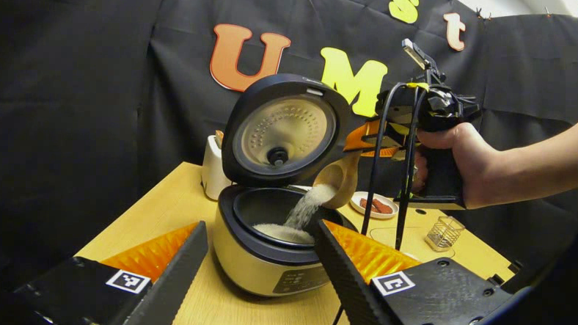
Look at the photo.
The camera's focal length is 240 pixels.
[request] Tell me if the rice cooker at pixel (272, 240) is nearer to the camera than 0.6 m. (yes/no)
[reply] Yes
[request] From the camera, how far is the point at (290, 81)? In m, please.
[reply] Maybe 0.305 m.
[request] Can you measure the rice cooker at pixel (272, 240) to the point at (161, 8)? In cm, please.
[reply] Straight line: 96.5 cm.
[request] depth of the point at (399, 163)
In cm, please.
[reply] It's about 104.7 cm away.
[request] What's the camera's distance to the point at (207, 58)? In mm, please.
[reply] The camera is 745 mm from the point at (207, 58).
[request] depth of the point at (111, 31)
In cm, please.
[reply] Looks like 47.9 cm.
